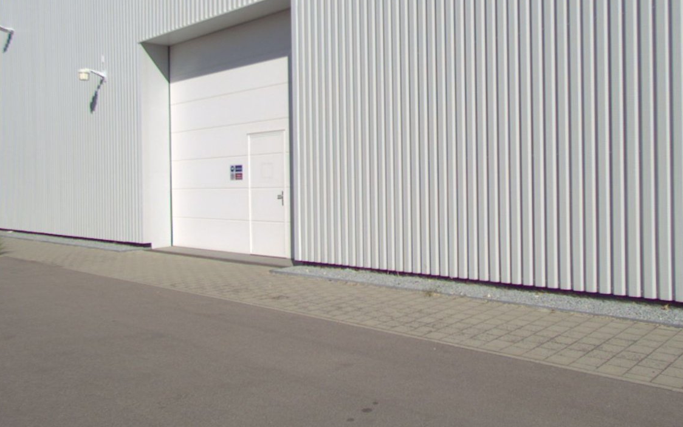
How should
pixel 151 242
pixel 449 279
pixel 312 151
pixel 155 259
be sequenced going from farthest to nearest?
pixel 151 242
pixel 155 259
pixel 312 151
pixel 449 279

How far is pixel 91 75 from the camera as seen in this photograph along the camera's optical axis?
48.1 ft

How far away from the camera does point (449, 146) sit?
7.54 meters

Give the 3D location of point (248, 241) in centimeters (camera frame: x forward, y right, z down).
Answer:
(1174, -177, 51)

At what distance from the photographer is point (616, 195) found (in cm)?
615

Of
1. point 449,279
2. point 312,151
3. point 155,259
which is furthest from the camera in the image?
point 155,259

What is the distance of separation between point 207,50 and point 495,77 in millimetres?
7264

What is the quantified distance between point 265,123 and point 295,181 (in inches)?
81.1

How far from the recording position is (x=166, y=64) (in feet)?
44.7

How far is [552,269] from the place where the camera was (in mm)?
6640

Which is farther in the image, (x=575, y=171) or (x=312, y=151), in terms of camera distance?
(x=312, y=151)

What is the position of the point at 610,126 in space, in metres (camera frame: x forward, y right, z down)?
(6.13, 2.81, -0.88)

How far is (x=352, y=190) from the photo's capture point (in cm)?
878

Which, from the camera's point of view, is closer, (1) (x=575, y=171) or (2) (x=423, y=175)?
(1) (x=575, y=171)

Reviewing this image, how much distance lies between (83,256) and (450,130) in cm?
866

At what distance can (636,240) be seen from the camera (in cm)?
600

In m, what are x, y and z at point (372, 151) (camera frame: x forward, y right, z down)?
(8.48, 0.44, -0.85)

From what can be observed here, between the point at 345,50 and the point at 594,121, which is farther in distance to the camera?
the point at 345,50

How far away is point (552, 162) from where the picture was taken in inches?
260

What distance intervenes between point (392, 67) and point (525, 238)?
9.63ft

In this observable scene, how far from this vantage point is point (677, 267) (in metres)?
5.78

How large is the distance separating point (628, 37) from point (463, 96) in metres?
2.01

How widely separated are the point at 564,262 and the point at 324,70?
454 cm
